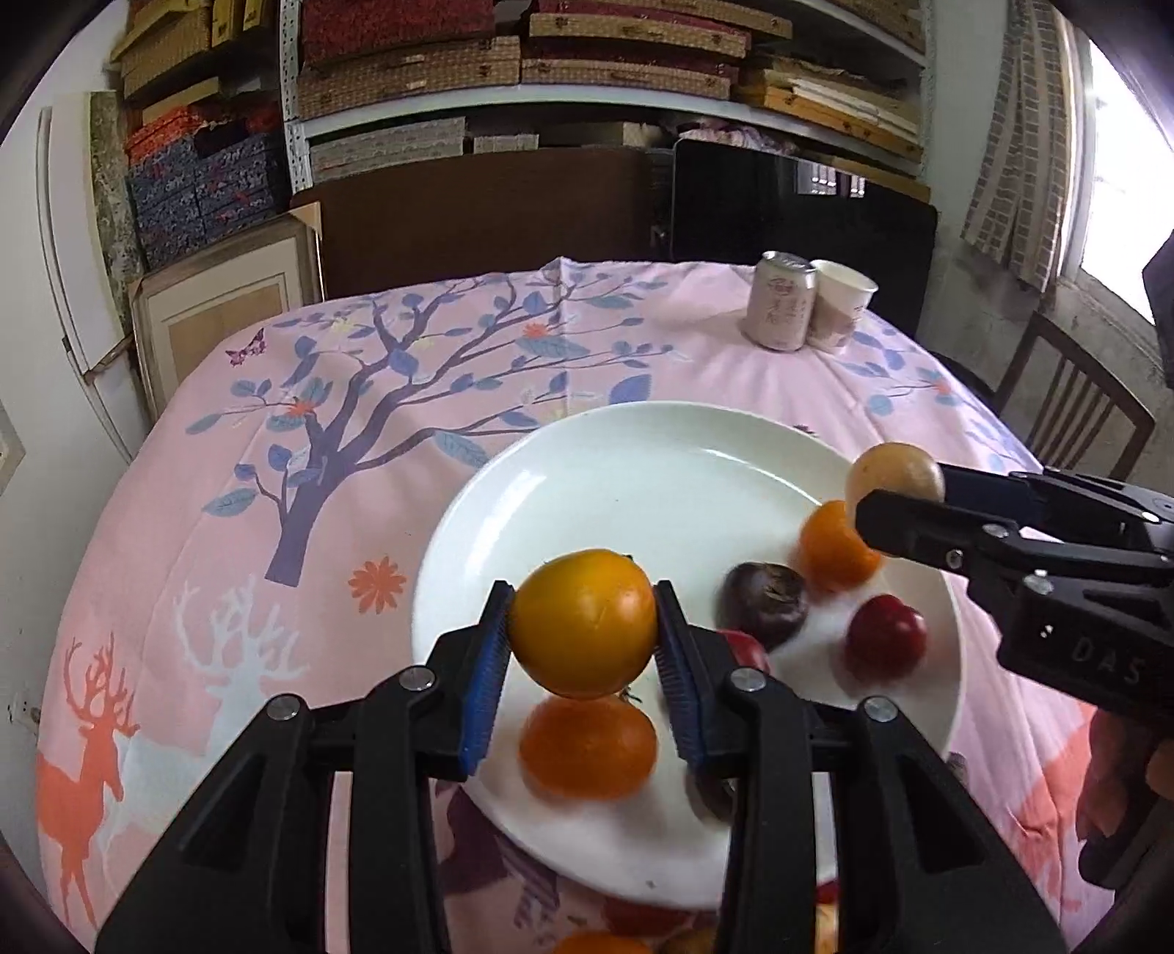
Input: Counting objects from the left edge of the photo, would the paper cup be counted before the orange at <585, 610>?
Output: no
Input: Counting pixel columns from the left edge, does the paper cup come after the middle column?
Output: yes
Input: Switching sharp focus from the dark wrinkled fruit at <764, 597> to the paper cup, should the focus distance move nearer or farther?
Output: farther
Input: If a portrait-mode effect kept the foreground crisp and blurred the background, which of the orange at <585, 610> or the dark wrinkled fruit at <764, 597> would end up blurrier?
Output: the dark wrinkled fruit
